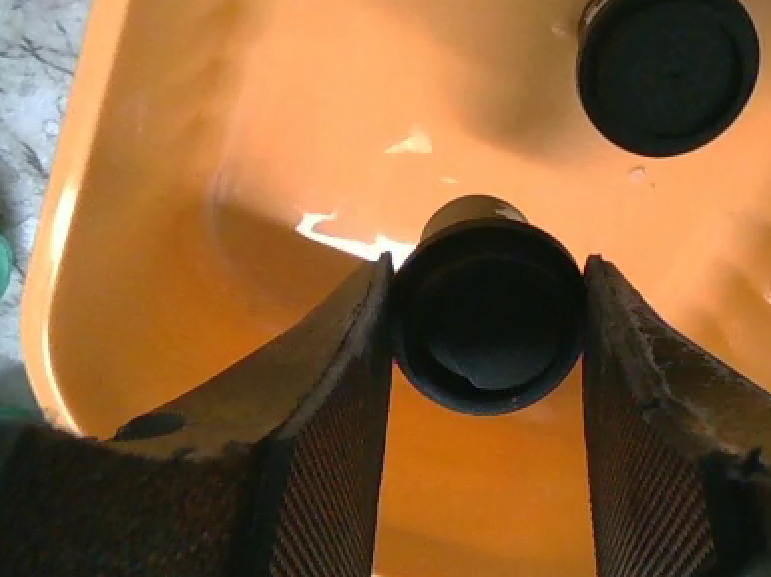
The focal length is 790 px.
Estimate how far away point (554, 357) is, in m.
0.135
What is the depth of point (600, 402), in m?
0.114
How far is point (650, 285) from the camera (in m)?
0.219
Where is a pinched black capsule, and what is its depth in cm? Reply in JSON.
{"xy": [487, 315], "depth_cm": 13.2}
